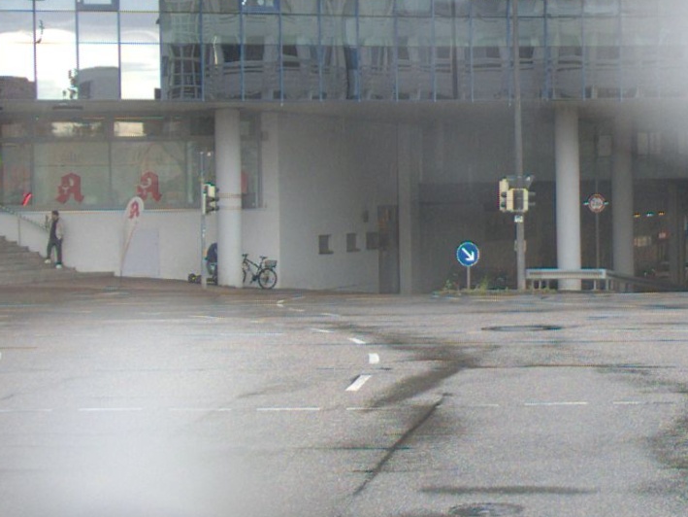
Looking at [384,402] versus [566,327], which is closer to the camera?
[384,402]

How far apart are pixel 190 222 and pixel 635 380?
39822 mm

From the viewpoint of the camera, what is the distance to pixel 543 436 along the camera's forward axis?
33.2ft

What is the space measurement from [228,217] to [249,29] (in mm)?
6221

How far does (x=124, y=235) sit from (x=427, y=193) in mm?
21277

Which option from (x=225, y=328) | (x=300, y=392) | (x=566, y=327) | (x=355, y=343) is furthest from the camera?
(x=225, y=328)

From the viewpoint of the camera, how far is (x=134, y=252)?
171ft

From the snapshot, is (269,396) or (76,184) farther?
(76,184)

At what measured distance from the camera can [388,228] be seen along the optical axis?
6214 centimetres

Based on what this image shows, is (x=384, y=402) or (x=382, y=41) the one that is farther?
(x=382, y=41)

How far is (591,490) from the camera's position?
8.10 meters

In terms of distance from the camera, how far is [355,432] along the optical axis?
34.6ft

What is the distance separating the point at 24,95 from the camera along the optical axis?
46.2m

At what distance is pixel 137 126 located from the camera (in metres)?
52.2

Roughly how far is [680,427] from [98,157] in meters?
43.1

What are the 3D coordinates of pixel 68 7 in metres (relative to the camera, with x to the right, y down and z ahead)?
(-8.06, -7.05, 46.83)

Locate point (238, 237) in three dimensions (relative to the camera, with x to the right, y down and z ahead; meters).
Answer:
(-3.37, -0.64, 50.81)

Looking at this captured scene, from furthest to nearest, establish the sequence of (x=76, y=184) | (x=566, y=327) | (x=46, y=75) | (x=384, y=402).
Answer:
(x=76, y=184) → (x=46, y=75) → (x=566, y=327) → (x=384, y=402)

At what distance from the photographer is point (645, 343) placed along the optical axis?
59.7ft

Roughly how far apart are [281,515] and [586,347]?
34.5 feet

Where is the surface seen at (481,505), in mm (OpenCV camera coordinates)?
(685, 1167, 7782)

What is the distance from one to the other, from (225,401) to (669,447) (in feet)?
14.4

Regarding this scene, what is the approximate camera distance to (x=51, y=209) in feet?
170
